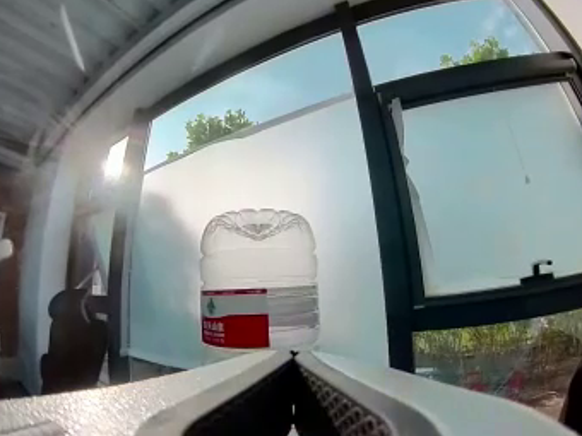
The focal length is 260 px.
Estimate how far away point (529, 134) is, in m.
0.719
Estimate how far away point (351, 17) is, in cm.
108.4
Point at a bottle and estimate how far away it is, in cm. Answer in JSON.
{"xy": [259, 262], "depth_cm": 43.6}
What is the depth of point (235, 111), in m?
1.396
